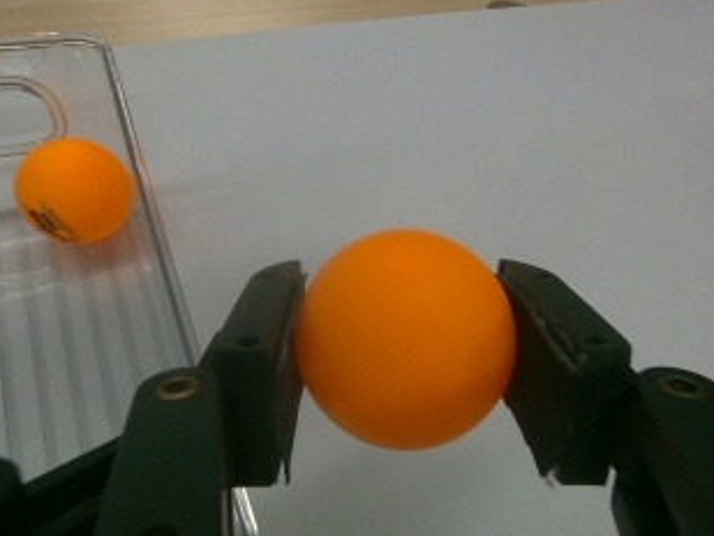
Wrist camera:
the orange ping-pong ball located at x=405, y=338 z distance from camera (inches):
2.7
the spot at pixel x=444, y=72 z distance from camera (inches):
12.7
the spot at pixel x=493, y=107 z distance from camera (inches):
12.3
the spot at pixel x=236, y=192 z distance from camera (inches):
9.3
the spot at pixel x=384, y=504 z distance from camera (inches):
6.8
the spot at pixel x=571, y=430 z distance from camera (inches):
2.7
